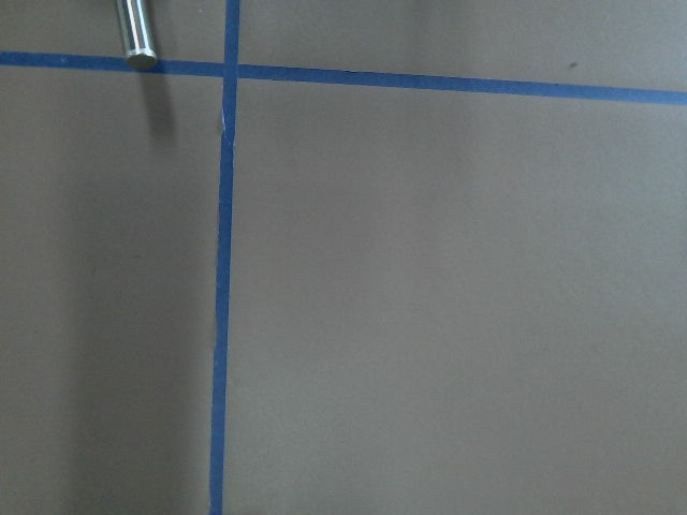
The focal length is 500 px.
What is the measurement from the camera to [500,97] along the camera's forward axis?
0.38m

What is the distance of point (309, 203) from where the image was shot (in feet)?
1.22

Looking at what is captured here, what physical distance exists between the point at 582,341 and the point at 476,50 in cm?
24.1

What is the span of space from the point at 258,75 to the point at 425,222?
0.17 m

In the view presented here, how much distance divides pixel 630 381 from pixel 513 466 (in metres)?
0.12

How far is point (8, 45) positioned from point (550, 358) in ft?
1.52

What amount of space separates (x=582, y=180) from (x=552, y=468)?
8.96 inches

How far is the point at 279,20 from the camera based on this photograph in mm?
366

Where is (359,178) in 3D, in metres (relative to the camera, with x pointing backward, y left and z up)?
(-0.373, -0.011, 0.058)

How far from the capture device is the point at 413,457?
0.38 meters

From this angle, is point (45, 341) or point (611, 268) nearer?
point (45, 341)

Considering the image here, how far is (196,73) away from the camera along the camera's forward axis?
1.188ft

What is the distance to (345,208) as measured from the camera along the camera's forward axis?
0.37 m

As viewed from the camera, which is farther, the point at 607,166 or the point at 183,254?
the point at 607,166

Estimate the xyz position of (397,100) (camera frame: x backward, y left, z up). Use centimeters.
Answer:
(-37.4, -4.0, 11.7)

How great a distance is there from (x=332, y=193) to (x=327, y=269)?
0.06 m

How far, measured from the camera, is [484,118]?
0.38 meters

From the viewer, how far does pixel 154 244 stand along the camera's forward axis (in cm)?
36.3

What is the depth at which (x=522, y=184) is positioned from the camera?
38.4 cm

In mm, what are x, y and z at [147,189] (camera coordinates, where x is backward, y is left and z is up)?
(-361, 144, 48)
